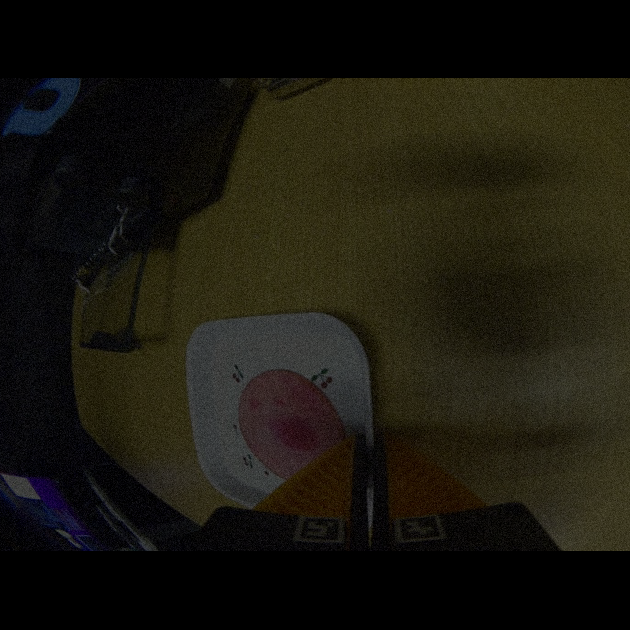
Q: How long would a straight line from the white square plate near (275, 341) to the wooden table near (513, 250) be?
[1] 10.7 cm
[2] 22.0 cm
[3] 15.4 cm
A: 3
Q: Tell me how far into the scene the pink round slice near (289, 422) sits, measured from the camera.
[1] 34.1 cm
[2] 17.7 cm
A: 2
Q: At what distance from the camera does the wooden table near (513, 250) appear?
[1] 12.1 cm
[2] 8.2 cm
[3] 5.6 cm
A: 1
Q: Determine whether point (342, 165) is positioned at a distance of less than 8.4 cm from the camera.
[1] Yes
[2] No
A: 2
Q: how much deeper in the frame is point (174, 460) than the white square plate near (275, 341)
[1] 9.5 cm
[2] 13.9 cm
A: 1
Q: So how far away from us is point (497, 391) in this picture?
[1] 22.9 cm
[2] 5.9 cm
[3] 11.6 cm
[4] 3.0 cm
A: 3
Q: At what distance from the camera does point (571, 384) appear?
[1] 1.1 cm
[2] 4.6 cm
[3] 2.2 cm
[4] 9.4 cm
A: 4
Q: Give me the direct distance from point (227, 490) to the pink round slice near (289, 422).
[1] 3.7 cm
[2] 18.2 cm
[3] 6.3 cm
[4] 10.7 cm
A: 4
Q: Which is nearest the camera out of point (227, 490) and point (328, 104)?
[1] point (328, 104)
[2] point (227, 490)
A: 2
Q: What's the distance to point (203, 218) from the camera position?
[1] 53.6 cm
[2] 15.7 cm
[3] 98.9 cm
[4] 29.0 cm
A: 4
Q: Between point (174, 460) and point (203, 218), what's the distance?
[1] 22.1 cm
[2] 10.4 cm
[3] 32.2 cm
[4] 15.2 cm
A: 3
